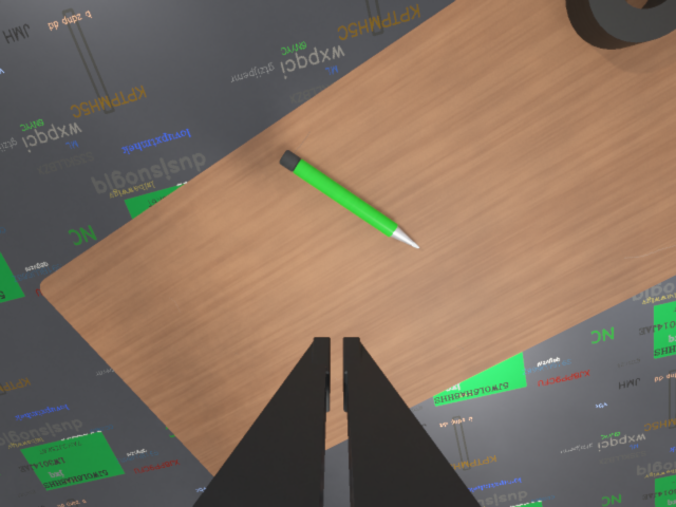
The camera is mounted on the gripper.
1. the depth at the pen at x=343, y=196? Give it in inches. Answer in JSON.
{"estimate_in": 9.0}
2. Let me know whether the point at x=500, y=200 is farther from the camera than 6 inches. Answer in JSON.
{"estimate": true}
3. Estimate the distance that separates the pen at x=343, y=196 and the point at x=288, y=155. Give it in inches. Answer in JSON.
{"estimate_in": 1.5}
